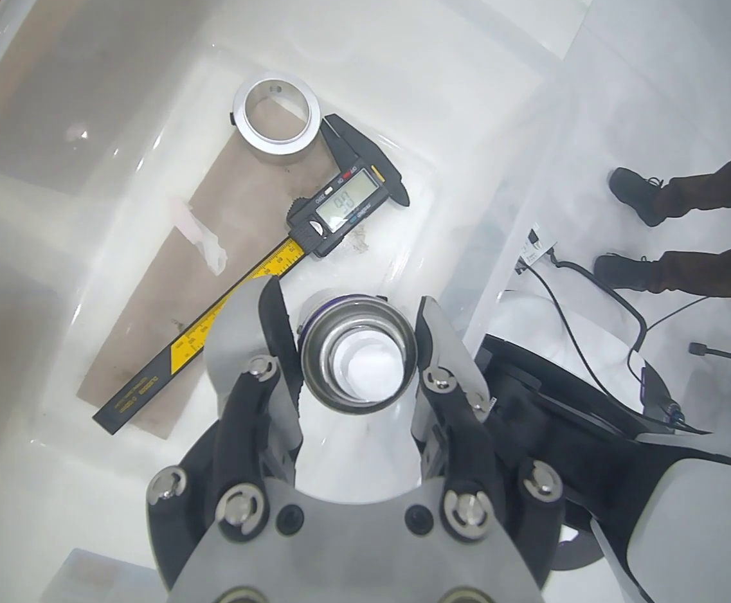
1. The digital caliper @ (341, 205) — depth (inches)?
Somewhere near 7.2 inches.
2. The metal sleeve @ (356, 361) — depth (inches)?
Somewhere near 4.3 inches.
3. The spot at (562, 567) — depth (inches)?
Somewhere near 27.7 inches.
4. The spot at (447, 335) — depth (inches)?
Somewhere near 4.5 inches.
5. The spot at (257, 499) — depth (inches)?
Somewhere near 2.4 inches.
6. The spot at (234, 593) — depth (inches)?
Somewhere near 1.9 inches.
